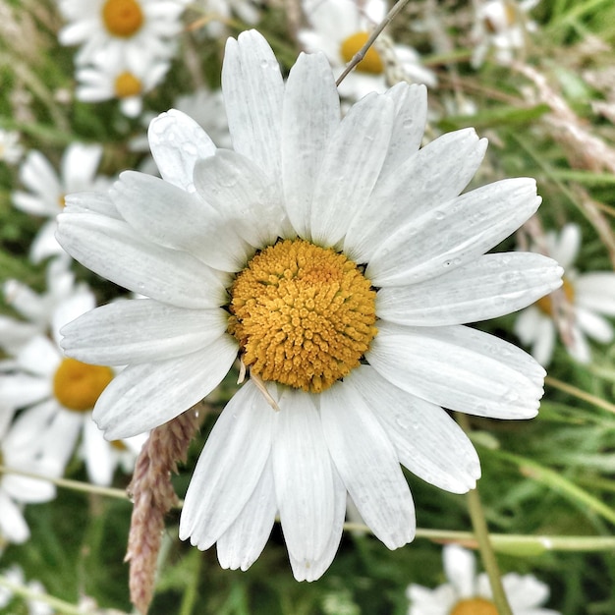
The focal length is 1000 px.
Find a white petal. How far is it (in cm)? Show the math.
Location: (473, 292)
Edges: (376, 311), (563, 270)
Size in pixels = sqrt((563 - 376)**2 + (311 - 270)**2) = 191 px
Real size ~ 1.9 cm
Distance = focal length * real size / size in pixels = 1000 * 1.9 / 191 = 9.9 cm
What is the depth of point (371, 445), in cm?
10.6
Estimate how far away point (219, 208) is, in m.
0.100
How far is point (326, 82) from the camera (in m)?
0.097
